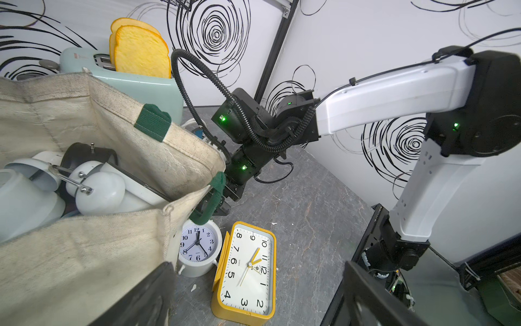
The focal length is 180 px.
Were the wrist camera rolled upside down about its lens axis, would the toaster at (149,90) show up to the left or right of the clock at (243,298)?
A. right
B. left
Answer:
A. right
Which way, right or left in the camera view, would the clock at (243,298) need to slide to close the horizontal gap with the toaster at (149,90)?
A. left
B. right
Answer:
A. left
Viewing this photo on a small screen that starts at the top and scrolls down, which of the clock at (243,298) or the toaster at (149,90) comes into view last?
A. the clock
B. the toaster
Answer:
A. the clock
